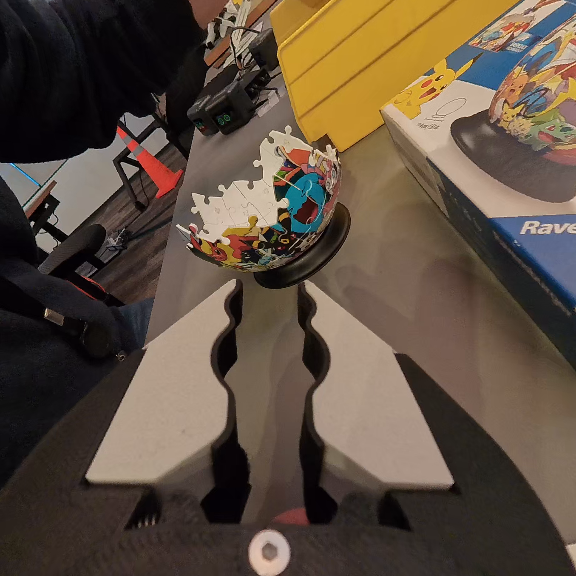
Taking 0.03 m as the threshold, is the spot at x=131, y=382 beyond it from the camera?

yes

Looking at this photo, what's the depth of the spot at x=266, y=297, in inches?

I'd say 10.5 in.

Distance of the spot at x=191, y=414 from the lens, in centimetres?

It's roughly 7.2 cm from the lens.

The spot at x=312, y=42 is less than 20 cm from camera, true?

no

